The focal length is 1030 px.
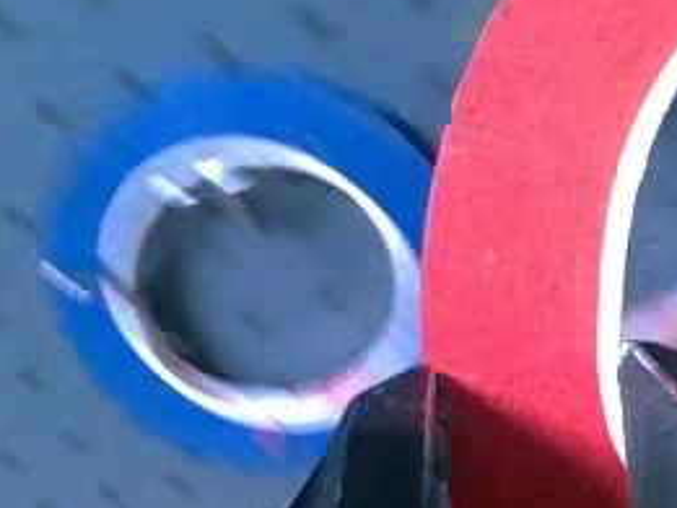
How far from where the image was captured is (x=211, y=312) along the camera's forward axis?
0.887ft

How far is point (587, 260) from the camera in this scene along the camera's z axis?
0.327ft

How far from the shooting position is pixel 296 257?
0.839ft

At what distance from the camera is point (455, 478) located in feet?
0.315

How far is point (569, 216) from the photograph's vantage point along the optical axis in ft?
0.330

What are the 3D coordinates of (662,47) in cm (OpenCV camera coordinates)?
(3.3, -2.1, 10.2)

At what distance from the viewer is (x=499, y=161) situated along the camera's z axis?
102 mm

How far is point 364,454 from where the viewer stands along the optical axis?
77 millimetres

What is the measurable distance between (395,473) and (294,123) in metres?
0.170

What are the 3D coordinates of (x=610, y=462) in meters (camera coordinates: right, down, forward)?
(0.026, 0.020, 0.094)

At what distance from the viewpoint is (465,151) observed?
0.338 feet

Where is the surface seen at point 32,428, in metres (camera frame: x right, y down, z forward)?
(-0.088, 0.051, 0.304)

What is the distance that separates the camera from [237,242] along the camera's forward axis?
25.8 centimetres

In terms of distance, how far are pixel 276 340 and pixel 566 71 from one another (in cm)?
17.8
